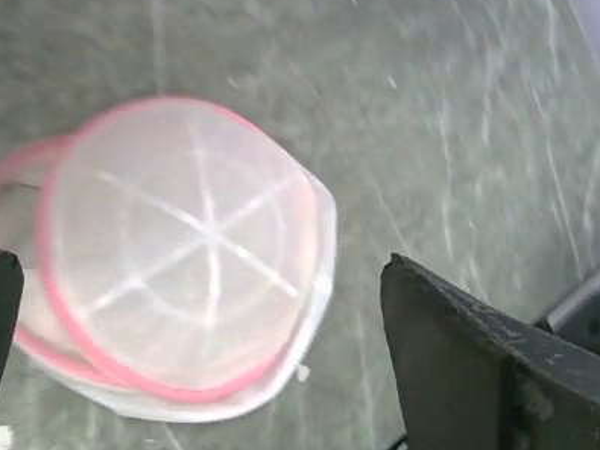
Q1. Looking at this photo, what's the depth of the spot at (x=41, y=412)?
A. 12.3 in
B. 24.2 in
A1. A

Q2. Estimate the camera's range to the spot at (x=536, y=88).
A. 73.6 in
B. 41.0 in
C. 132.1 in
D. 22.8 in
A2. D

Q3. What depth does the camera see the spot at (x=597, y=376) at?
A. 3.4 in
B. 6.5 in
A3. A

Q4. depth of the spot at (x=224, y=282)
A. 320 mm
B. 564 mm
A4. A

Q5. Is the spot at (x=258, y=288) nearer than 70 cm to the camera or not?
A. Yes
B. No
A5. A

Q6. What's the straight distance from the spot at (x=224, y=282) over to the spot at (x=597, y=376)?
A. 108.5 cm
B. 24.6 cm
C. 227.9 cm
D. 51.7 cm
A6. B

